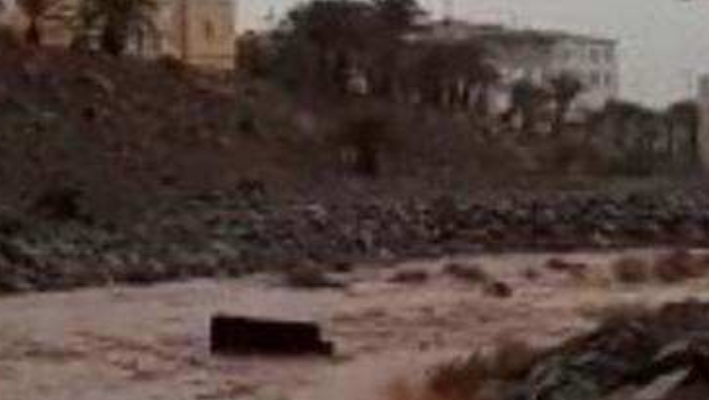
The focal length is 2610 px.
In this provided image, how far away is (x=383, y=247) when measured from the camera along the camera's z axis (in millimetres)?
58706

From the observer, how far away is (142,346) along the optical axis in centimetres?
3636

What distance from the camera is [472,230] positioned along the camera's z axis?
208ft

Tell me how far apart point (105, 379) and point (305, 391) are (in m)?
3.02

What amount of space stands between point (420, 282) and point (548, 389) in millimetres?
27212

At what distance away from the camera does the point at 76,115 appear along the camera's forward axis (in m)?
63.6

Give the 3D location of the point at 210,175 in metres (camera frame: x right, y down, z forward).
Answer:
(-3.59, -0.61, 65.49)

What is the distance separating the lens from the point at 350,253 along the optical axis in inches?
2248

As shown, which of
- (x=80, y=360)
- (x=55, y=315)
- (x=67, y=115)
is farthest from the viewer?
(x=67, y=115)

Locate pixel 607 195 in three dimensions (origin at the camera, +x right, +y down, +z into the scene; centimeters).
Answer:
(698, -13, 7204)

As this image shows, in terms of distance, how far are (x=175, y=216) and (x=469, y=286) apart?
10197mm

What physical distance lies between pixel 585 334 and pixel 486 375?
1223mm

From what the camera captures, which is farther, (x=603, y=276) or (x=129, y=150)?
(x=129, y=150)

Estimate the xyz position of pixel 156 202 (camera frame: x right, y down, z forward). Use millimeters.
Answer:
(-4495, 66, 59555)

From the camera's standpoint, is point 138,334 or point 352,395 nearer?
point 352,395

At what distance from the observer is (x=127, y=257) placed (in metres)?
50.2

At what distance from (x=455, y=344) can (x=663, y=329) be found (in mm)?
10671

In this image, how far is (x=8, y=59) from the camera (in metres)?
64.7

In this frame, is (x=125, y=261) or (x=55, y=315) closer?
(x=55, y=315)

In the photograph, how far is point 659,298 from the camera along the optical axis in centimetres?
4347

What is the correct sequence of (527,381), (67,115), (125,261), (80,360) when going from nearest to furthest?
(527,381) < (80,360) < (125,261) < (67,115)

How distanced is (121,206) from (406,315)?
16.2 metres

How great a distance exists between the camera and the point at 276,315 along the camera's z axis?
42.3 m
